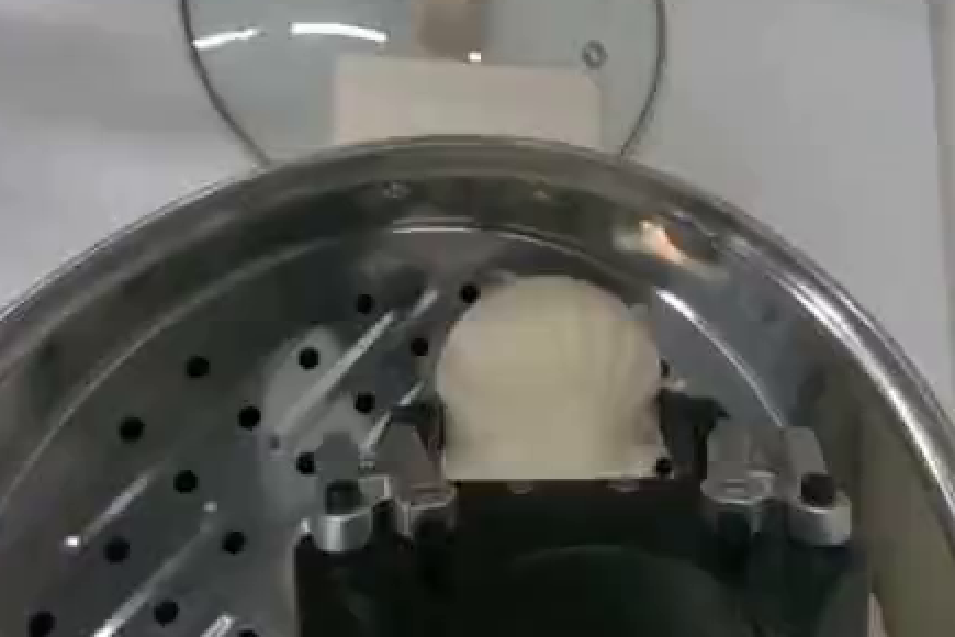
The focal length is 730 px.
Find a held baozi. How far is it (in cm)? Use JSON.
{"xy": [549, 374], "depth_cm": 18.6}
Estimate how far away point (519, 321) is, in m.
0.19
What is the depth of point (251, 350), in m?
0.23
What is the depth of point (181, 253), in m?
0.17
